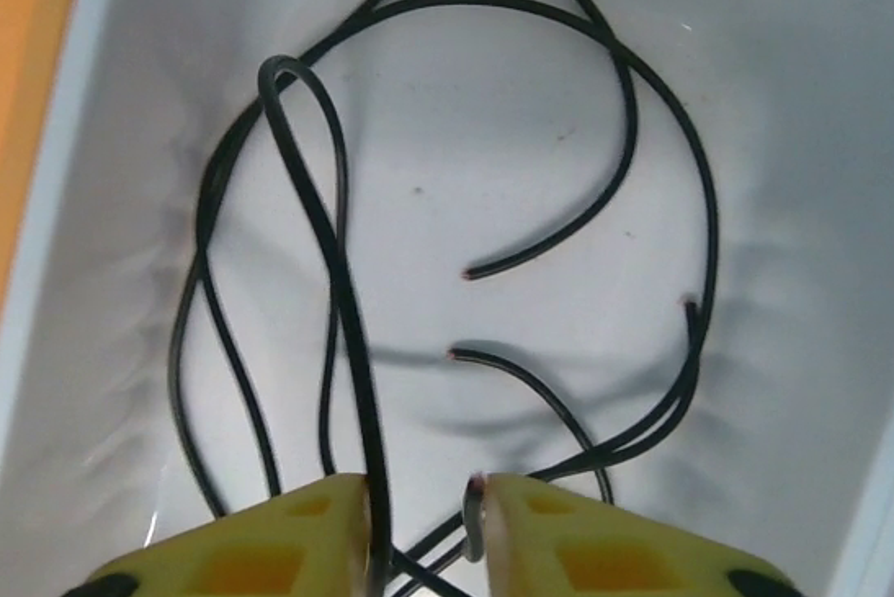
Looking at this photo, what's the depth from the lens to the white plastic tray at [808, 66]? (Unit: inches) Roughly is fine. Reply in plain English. Around 6 in.
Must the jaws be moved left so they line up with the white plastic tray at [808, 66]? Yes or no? no
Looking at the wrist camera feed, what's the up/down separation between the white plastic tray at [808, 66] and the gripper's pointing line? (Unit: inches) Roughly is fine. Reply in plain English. Approximately 2 in up.
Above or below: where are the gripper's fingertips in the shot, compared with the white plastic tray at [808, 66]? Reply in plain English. The gripper's fingertips appear below the white plastic tray at [808, 66] in the shot.
